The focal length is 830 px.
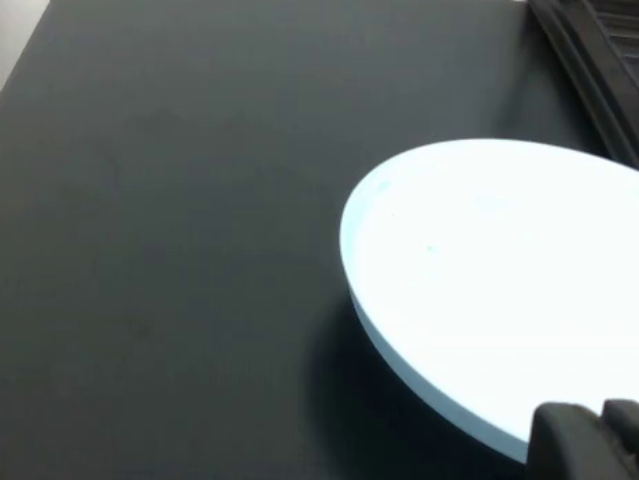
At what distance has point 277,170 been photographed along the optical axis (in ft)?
1.354

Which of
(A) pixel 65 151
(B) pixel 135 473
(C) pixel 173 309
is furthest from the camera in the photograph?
(A) pixel 65 151

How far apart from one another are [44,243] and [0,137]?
0.079 metres

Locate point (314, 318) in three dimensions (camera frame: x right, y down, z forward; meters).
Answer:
(-0.002, 0.032, 0.336)

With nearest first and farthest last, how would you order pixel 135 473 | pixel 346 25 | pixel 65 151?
pixel 135 473 < pixel 65 151 < pixel 346 25

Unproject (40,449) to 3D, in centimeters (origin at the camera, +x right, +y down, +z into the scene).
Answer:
(-9.0, 6.8, 26.3)

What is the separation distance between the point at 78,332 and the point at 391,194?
0.136 metres

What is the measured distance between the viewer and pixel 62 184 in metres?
0.368

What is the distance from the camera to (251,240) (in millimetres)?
368

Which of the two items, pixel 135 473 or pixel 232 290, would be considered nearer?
pixel 135 473

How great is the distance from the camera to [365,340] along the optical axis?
1.068 feet

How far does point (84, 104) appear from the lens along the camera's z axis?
42.4 cm

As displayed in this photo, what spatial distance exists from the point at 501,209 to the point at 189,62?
0.215 m

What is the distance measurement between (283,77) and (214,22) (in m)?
0.072

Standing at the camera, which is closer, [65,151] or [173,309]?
[173,309]

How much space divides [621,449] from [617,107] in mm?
437

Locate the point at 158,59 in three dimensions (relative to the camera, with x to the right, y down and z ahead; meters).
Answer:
(-0.093, -0.104, 0.476)

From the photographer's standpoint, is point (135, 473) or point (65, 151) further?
point (65, 151)

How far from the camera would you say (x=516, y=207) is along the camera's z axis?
0.360 m

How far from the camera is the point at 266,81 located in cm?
48.1

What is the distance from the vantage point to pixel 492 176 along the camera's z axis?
36.1 cm

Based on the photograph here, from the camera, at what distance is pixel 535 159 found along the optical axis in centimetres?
36.6

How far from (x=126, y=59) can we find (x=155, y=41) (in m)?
0.030
